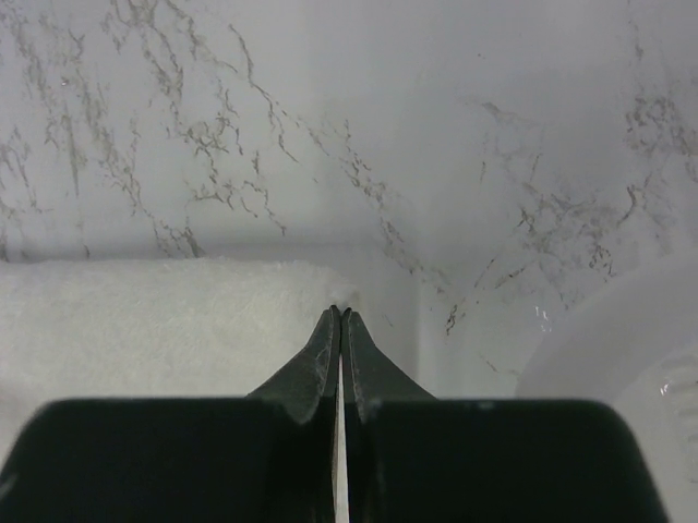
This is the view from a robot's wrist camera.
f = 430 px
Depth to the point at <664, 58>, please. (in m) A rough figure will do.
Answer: 0.14 m.
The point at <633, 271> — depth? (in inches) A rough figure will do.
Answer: 6 in.
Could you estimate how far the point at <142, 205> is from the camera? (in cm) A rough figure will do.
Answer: 22 cm.
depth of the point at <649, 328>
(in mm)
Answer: 154 mm.
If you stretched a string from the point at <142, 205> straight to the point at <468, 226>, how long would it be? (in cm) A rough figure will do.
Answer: 17 cm.
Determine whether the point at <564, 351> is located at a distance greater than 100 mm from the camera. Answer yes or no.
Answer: Yes.
